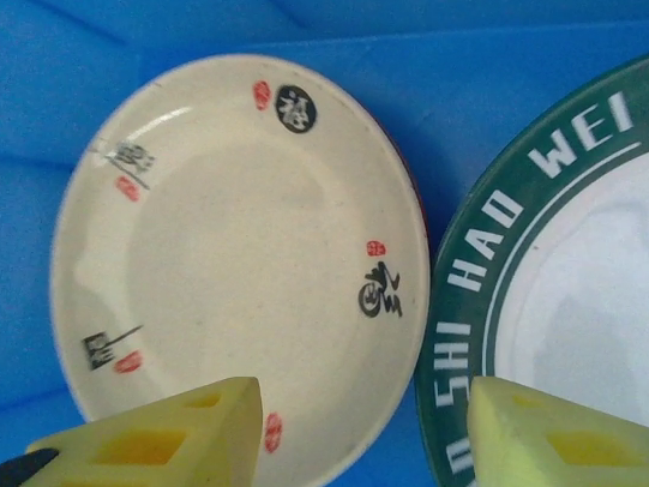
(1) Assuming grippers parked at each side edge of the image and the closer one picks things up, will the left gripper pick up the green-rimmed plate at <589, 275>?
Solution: No.
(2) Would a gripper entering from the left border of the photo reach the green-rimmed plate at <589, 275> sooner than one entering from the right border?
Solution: No.
